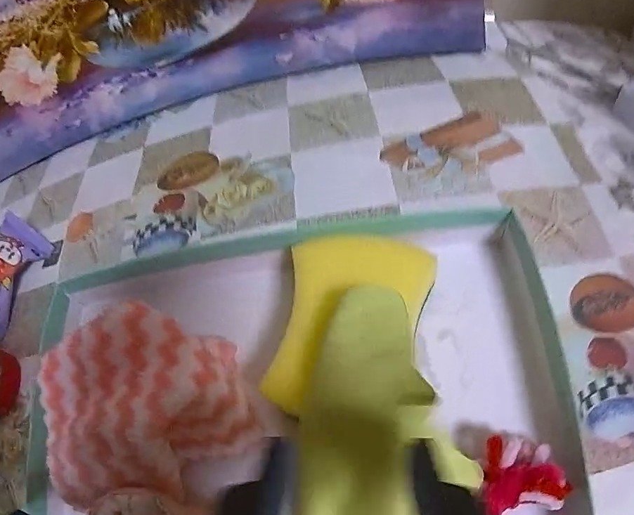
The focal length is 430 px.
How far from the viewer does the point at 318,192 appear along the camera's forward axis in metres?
0.289

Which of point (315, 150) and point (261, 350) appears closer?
point (261, 350)

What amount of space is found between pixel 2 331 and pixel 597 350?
42.6 centimetres

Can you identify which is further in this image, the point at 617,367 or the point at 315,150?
the point at 315,150

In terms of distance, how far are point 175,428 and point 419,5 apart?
1.223 ft

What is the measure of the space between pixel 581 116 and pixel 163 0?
1.202 feet

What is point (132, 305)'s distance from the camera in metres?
0.185

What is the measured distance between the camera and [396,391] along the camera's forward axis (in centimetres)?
16.7

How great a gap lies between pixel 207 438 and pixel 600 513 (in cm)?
20.0

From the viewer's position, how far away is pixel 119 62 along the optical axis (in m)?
0.353

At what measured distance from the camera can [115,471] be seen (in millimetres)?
161

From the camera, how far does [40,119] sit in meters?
0.376

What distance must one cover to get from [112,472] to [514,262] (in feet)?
0.761

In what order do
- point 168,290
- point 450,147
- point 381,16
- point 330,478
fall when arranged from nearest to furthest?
point 330,478 → point 168,290 → point 450,147 → point 381,16

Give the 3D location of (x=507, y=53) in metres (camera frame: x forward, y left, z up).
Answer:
(0.353, -0.174, 0.203)

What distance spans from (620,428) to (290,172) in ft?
0.869

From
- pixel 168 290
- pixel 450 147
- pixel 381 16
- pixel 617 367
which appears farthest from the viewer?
pixel 381 16

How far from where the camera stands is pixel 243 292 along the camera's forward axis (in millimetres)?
254

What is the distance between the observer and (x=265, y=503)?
0.083 meters

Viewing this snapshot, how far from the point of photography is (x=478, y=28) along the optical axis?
34.2cm

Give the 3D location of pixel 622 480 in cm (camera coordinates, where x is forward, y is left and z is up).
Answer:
(15.8, -15.8, -10.8)

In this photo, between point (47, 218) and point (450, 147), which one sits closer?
point (450, 147)

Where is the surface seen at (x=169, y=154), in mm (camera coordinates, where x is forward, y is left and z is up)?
(346, 124, 90)
